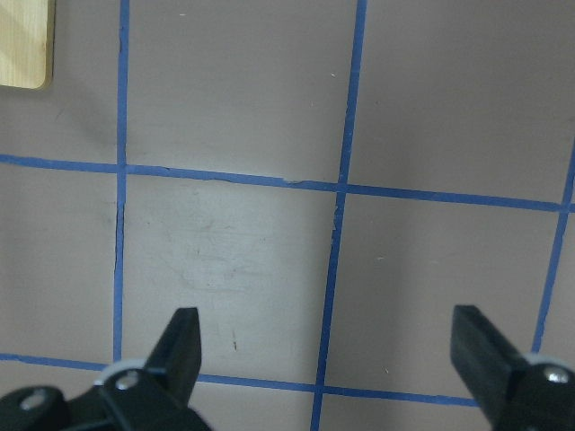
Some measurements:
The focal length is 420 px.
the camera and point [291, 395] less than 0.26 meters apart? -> No
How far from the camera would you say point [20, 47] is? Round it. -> It's roughly 44 centimeters from the lens.
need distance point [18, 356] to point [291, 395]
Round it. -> approx 33 centimeters
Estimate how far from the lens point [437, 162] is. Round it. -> Around 45 centimeters.
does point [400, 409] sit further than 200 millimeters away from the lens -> Yes
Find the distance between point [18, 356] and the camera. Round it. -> Approximately 50 centimeters.
